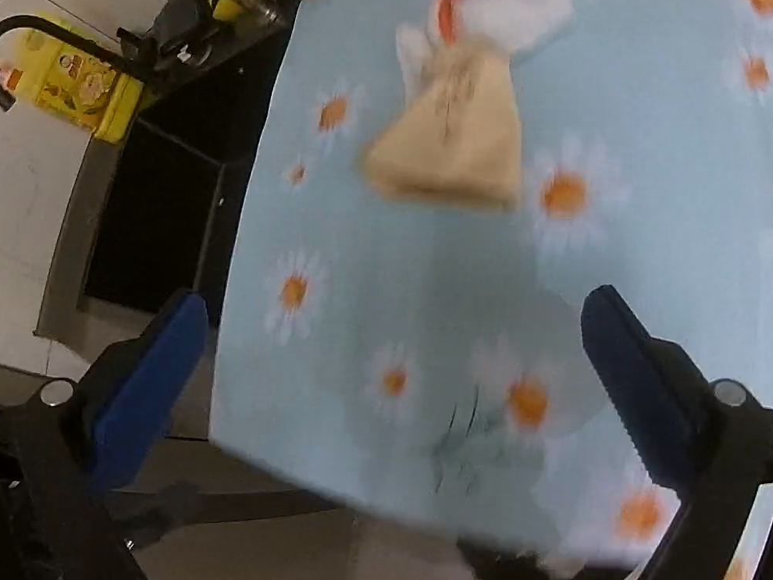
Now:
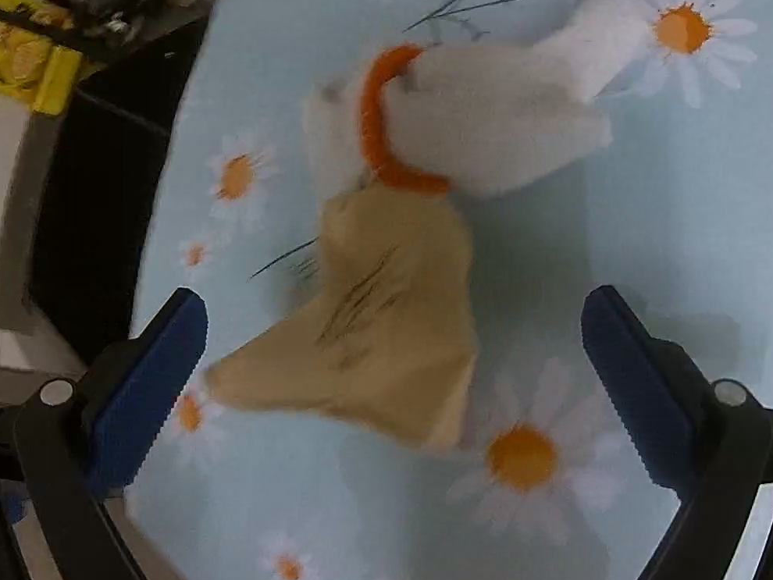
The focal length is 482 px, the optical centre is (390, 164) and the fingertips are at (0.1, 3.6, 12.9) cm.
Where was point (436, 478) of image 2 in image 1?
[510, 233]
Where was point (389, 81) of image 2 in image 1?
[454, 1]
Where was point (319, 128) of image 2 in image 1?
[410, 41]
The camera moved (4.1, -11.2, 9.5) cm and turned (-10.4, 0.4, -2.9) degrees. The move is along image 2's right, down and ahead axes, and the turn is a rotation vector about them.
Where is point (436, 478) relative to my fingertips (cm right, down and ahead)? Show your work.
In image 1: (510, 233)
Lens distortion: too large to triangulate
Depth ≈ 13.8 cm
Right of the camera ≈ 1.6 cm
Down from the camera ≈ 10.7 cm
From the fingertips = (right, down, depth) − fingertips = (1.6, 10.7, 13.8) − (0.1, 3.6, 12.9) = (1.5, 7.1, 0.9) cm
If I closed now, would that point be between the fingertips? no
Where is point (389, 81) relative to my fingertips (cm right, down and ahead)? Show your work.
In image 1: (454, 1)
Lens distortion: too large to triangulate
Depth ≈ 14.9 cm
Right of the camera = (x − centre x) × depth / focal length = (389 − 390) × 14.9 / 482 = 0.0 cm
Down from the camera = (y − centre y) × depth / focal length = (81 − 164) × 14.9 / 482 = -2.6 cm
From the fingertips = (right, down, depth) − fingertips = (0.0, -2.6, 14.9) − (0.1, 3.6, 12.9) = (-0.1, -6.2, 2.0) cm
If I closed now, would that point be between the fingertips? no
